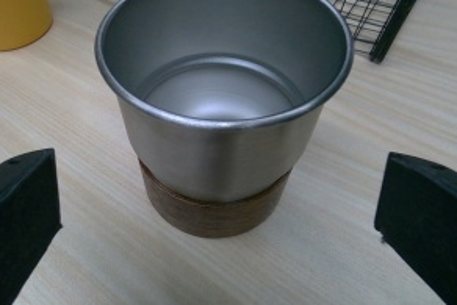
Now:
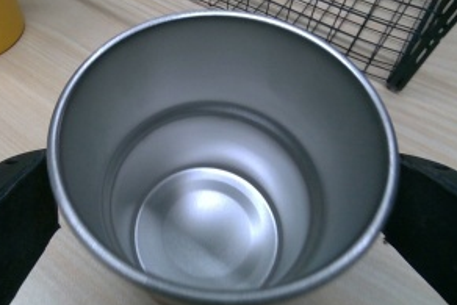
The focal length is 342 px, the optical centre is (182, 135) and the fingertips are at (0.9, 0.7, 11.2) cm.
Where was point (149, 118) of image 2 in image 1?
[165, 61]
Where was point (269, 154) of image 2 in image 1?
[265, 91]
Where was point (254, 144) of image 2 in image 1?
[252, 85]
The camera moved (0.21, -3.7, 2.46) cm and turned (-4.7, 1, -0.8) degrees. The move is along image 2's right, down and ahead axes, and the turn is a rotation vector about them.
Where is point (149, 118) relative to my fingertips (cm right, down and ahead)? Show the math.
Same point in image 1: (165, 61)
Lens distortion: small
Corrected for the turn = (165, 61) rotated by (4.7, -1, 0.8) degrees = (160, 31)
Parallax in y = 31 - 118 = -87 px
Pixels from centre = 31 - 135 = -104 px
Depth = (focal length × move down - pixels from centre × move ahead) / parallax = (342 × (-3.7) - (-104) × 2.46) / (-87) = (-1265.4 - (-255.84)) / (-87) = -1009.56 / (-87) = 11.6 cm
Right of the camera = (x - centre x) × depth / focal length = (149 - 182) × 11.6 / 342 = -1.1 cm
Down from the camera = (y - centre y) × depth / focal length = (118 - 135) × 11.6 / 342 = -0.6 cm
From the fingertips = (right, down, depth) - fingertips = (-1.1, -0.6, 11.6) - (0.9, 0.7, 11.2) = (-2.0, -1.3, 0.4) cm
Between the fingers? maybe
